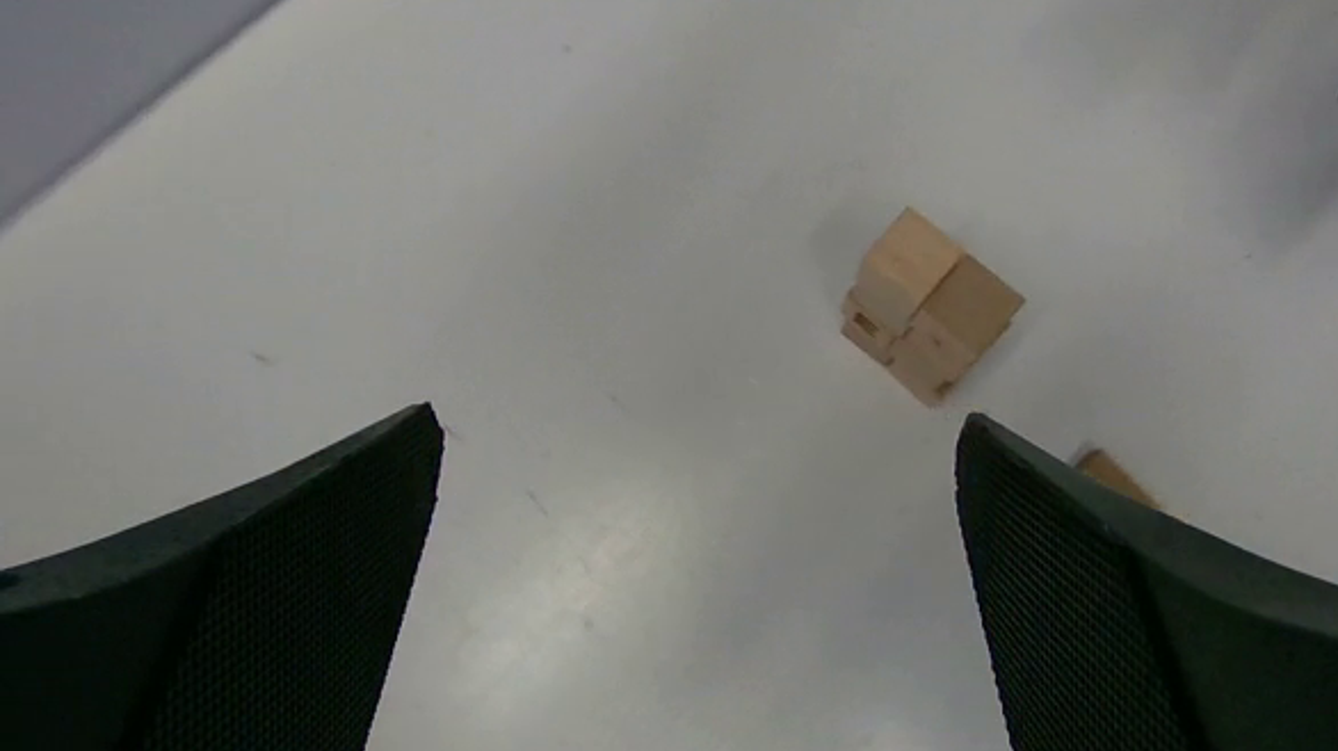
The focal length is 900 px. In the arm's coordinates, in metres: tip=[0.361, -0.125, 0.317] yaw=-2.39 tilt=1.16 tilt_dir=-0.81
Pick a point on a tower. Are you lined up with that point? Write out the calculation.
Tower: pixel (932, 302)
Where the gripper would land if it went straight down: (726, 525)
Gap right in the image ≈ 0.081 m
Gap up in the image ≈ 0.080 m
Image right, in the arm's axes = (cos(yaw), sin(yaw)) = (cos(-2.39), sin(-2.39)) = (-0.731, -0.683)
Image up, in the arm's axes = (-sin(yaw), cos(yaw)) = (0.683, -0.731)
Move = gap right × image right + gap up × image up = 0.081 × (-0.731, -0.683) + 0.080 × (0.683, -0.731) = (-0.005, -0.114) m
Target = tip + move = (0.361, -0.125) + (-0.005, -0.114) = (0.356, -0.239) m
Distance to move = √((-0.005)² + (-0.114)²) = 0.114 m
Lined up (within 0.02 m)? 0.114 ≥ 0.02, so no
